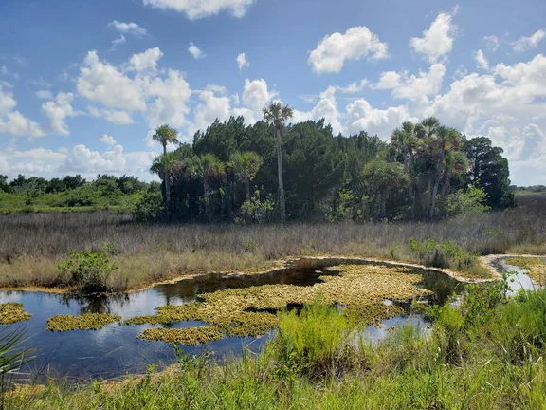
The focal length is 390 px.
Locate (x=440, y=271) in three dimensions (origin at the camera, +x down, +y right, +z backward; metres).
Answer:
(2.31, 5.78, -13.32)

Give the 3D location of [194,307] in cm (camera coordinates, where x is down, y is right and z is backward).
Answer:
(245, -188, -932)

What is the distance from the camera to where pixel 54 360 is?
6.39m

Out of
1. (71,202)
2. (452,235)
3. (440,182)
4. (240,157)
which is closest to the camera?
(452,235)

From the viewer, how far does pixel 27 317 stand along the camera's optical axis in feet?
28.4

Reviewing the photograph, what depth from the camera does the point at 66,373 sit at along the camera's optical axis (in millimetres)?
5888

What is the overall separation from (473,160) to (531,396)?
143 ft

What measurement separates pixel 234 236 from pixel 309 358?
45.6ft

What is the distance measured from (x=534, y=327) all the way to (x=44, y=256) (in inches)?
564

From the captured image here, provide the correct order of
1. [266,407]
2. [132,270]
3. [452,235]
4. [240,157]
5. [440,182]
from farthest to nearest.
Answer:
[440,182] > [240,157] > [452,235] > [132,270] > [266,407]

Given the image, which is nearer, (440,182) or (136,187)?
(440,182)

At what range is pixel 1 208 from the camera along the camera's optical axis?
36.6 metres

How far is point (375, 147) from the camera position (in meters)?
40.3

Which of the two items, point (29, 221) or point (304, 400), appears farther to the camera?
point (29, 221)

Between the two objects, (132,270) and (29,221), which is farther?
(29,221)

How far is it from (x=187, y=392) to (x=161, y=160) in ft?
93.8

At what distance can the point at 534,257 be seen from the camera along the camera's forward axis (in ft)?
49.9

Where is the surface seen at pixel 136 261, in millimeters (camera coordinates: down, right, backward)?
(1907, -4629, -13134)

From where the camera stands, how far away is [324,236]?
19.2 m

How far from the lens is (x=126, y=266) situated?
12.7m

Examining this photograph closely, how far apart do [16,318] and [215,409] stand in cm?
720

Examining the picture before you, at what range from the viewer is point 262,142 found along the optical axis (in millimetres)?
30891

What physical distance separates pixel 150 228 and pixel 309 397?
2098 centimetres
